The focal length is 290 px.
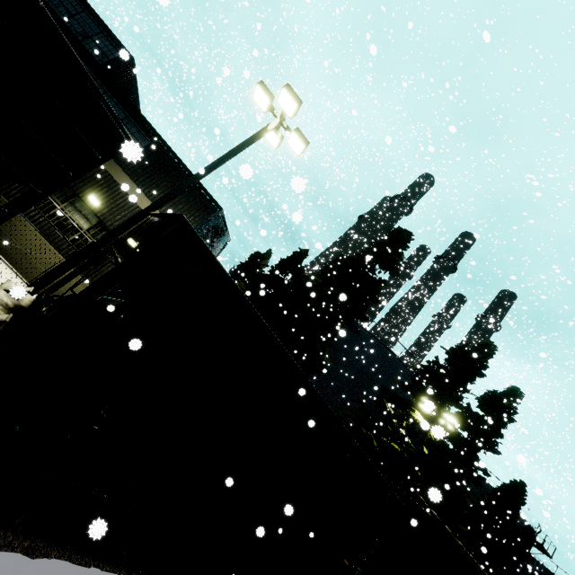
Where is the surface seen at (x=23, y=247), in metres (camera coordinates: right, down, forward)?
(-9.92, -1.50, 10.82)

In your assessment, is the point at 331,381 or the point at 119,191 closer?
the point at 119,191

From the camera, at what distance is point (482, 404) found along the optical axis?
2125 centimetres

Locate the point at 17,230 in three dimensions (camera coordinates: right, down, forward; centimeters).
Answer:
(-1015, -214, 1080)

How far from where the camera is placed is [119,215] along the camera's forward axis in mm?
11930

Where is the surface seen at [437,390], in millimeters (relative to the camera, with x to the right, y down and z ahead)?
(9855, 6737, 18828)

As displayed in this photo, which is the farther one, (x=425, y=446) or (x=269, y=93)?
(x=425, y=446)

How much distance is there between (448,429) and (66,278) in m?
19.4

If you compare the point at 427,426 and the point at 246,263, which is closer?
the point at 427,426

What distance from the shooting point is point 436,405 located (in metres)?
16.2

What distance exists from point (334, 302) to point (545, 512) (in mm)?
15038

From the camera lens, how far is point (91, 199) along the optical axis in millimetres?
11500

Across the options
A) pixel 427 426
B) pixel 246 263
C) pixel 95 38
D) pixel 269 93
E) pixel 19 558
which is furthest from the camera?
pixel 246 263

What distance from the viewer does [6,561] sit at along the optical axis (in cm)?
357

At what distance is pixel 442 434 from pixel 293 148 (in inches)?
366

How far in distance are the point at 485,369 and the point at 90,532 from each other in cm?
2202

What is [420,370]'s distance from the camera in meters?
19.0

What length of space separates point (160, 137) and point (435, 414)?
19333 mm

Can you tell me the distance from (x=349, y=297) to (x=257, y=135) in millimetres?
14442

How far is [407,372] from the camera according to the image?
79.6 ft

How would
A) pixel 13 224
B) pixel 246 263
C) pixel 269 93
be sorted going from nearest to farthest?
pixel 269 93 < pixel 13 224 < pixel 246 263

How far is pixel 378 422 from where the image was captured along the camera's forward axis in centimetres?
1786

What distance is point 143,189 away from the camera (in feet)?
40.4
